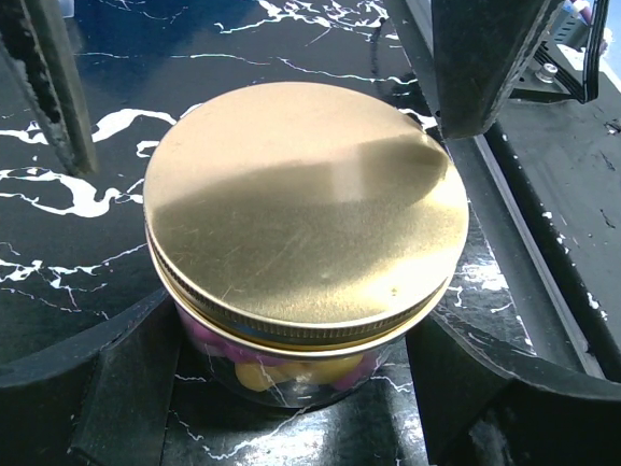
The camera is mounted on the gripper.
range to point [514, 163] = 0.243 m.
depth reading for point [603, 341] = 0.186 m.
point [150, 66] distance from viewpoint = 0.223 m.
lens-to-point [274, 138] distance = 0.113 m.
farther from lens, point [82, 201] or point [450, 196] = Point [82, 201].
point [500, 343] distance from lens = 0.095 m.
